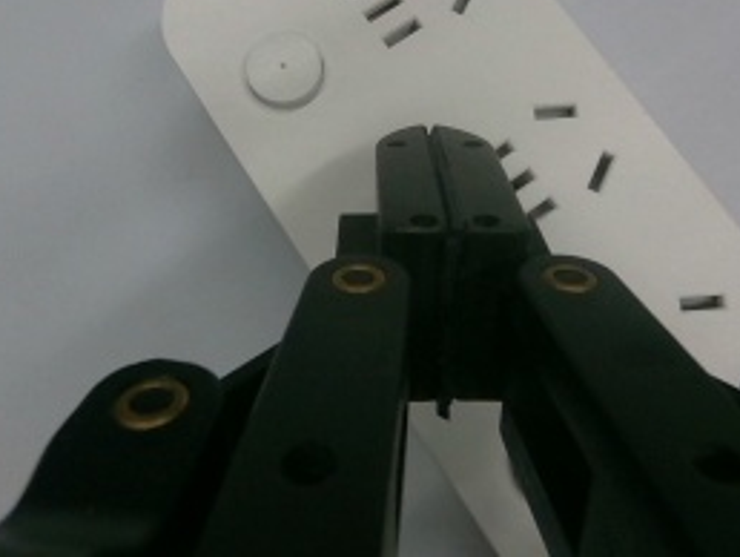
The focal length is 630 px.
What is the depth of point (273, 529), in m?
0.05
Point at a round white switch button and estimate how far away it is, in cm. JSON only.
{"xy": [285, 70], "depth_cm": 11.5}
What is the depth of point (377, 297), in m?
0.07
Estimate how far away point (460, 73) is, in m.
0.12
